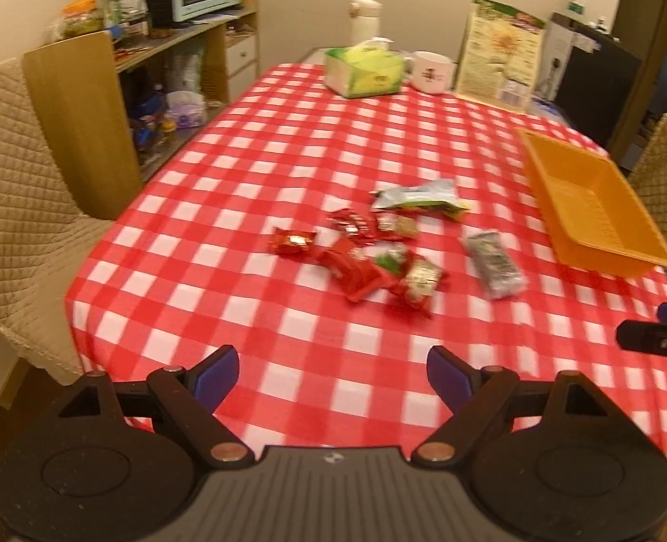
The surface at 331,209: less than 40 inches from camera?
Yes
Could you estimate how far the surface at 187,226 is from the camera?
14.7 inches
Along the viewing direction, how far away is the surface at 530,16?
22.7 inches
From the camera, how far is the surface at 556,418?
2.5 inches
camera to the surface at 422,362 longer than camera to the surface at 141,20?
No
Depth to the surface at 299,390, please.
10.5 inches
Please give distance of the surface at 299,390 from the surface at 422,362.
4.2 inches
